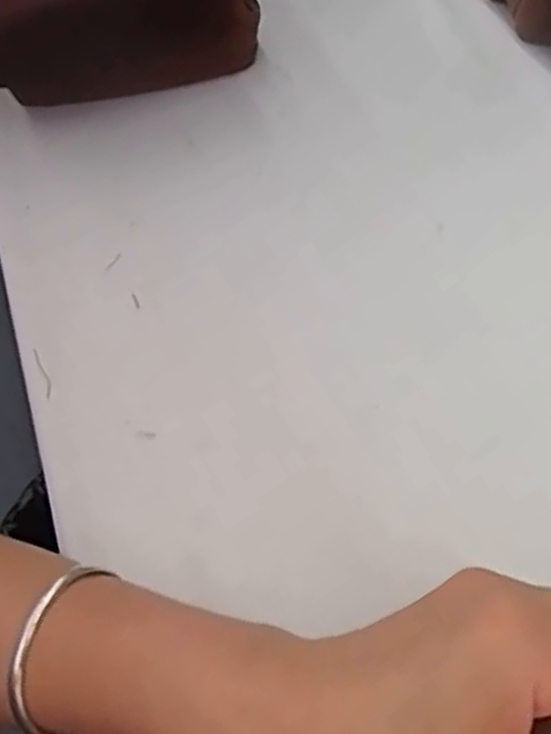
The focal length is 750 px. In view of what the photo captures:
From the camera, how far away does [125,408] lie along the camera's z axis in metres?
0.394

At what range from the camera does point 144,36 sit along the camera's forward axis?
51.6 centimetres

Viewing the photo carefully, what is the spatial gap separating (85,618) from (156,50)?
410mm

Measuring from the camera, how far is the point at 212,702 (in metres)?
0.240

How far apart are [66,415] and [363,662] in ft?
0.703

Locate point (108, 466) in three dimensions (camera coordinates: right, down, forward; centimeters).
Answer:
(-8.1, 4.7, 37.8)

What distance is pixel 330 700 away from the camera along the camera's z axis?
22.6cm

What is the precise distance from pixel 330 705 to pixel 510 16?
60.8 centimetres

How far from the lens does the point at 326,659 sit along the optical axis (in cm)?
24.2

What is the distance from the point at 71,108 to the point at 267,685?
43.9cm

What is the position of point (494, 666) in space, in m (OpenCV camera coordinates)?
(0.060, 0.080, 0.213)

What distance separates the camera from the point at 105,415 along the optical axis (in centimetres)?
39.1

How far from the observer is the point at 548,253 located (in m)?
0.482

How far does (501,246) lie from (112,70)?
0.300 m

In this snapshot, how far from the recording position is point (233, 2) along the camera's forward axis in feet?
1.757

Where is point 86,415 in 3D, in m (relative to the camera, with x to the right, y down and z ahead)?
(-0.096, 0.023, 0.389)

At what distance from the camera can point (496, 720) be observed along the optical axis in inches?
8.32

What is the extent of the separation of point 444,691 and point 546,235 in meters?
0.353
